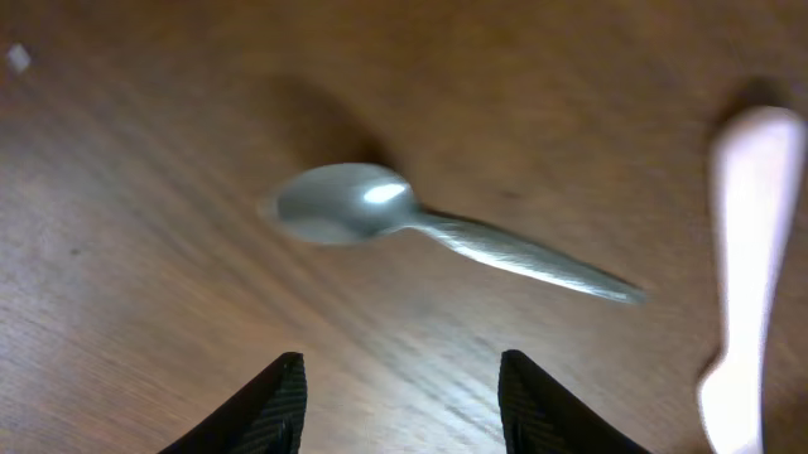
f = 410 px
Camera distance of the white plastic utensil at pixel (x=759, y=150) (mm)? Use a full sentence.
Along the camera's viewing axis, the white plastic utensil at pixel (x=759, y=150) is 123 mm out.
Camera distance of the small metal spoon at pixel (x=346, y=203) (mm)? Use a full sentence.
Along the camera's viewing axis, the small metal spoon at pixel (x=346, y=203) is 128 mm out.
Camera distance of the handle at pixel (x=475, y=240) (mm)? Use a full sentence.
Along the camera's viewing axis, the handle at pixel (x=475, y=240) is 138 mm out.
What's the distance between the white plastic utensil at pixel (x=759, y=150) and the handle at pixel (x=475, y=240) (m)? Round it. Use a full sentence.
The actual distance between the white plastic utensil at pixel (x=759, y=150) and the handle at pixel (x=475, y=240) is close to 0.09 m.
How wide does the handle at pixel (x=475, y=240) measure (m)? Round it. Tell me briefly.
For the handle at pixel (x=475, y=240), the width is 0.01 m.
